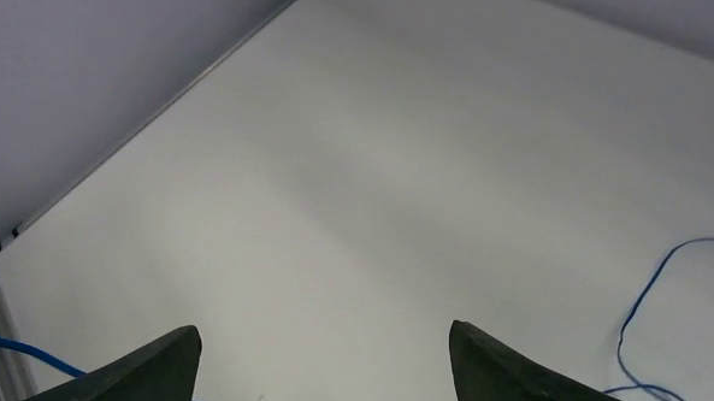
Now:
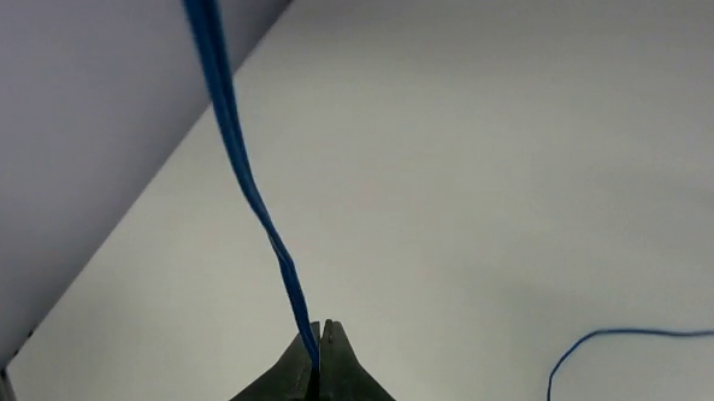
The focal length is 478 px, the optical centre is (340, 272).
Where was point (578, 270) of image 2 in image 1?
[503, 313]
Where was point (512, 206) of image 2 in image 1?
[472, 250]
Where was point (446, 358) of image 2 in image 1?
[396, 350]
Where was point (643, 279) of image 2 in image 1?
[542, 332]
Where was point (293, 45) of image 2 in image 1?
[327, 30]
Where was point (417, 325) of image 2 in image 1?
[380, 320]
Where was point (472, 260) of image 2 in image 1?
[433, 283]
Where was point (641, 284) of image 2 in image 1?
[540, 335]
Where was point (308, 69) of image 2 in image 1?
[338, 62]
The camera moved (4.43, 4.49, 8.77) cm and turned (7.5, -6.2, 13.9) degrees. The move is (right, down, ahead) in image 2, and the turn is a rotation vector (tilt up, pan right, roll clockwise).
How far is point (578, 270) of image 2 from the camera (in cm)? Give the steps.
Match in image 1: (503, 313)
Lens distortion: small
Without the rotation = (503, 313) rotated by (-7.5, 6.2, -13.9) degrees = (579, 330)
Parallax in y = 330 − 270 = 60 px
Pixels from centre = 330 − 272 = 58 px
Depth = (focal length × move down − pixels from centre × move ahead) ÷ parallax = (478 × 4.49 − 58 × 8.77) ÷ 60 = (2146.22 − 508.66) ÷ 60 = 1637.56 ÷ 60 = 27.3 cm
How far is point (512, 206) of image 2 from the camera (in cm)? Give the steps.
Match in image 1: (472, 250)
Lens distortion: small
Without the rotation = (472, 250) rotated by (-7.5, 6.2, -13.9) degrees = (527, 274)
Parallax in y = 274 − 206 = 68 px
Pixels from centre = 274 − 272 = 2 px
Depth = (focal length × move down − pixels from centre × move ahead) ÷ parallax = (478 × 4.49 − 2 × 8.77) ÷ 68 = (2146.22 − 17.54) ÷ 68 = 2128.68 ÷ 68 = 31.3 cm
